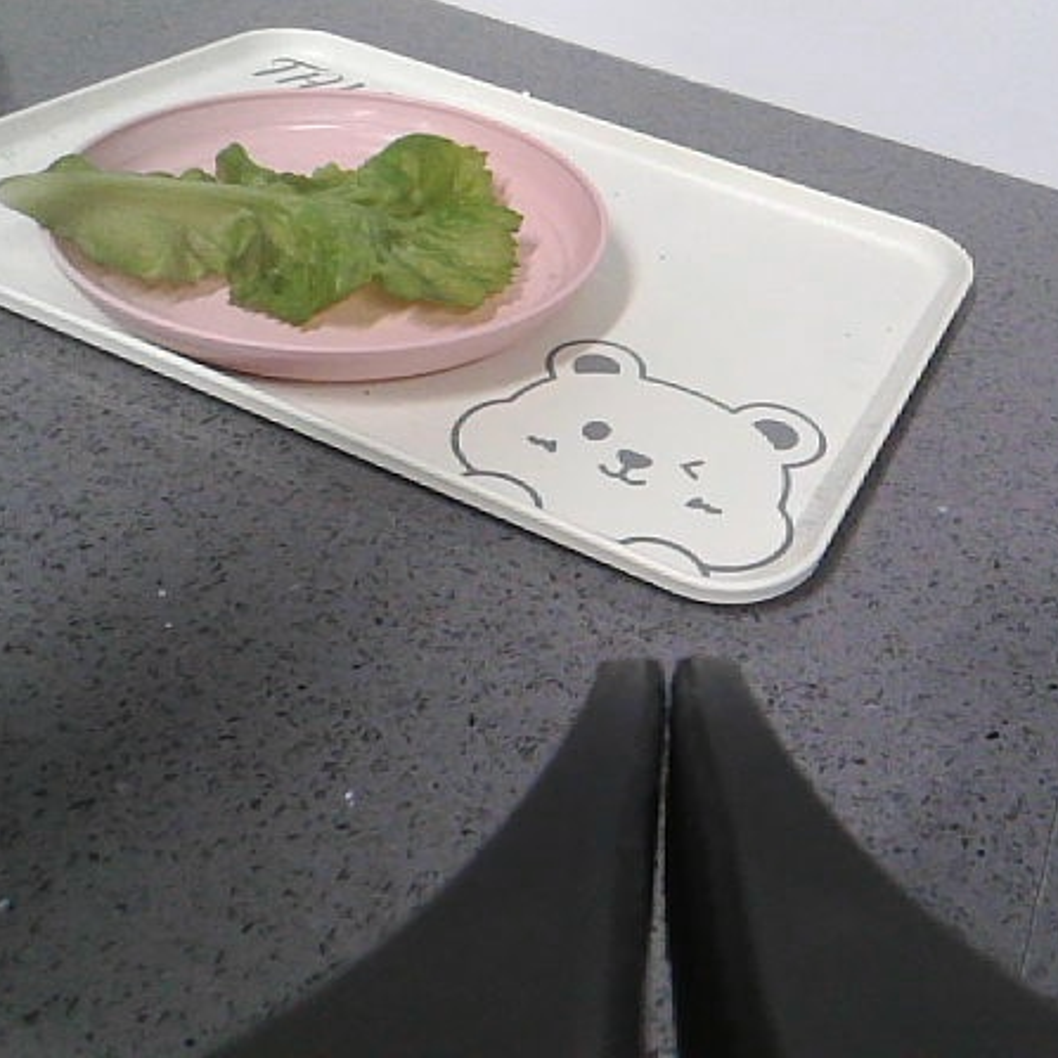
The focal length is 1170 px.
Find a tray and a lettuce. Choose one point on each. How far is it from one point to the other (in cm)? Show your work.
Tray: pixel (685, 429), depth ≈ 40.4 cm
Lettuce: pixel (413, 223), depth ≈ 44.8 cm
Offset in the image plane ≈ 13.0 cm
Depth offset = 44.8 - 40.4 = 4.4 cm
Straight-line distance = √(offset in the image plane² + depth offset²) = √(13.0² + 4.4²) = 13.7 cm
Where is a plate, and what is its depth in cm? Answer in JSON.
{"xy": [370, 337], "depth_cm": 40.9}
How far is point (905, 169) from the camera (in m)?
0.618
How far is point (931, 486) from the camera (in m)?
0.402
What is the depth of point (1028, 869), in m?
0.287
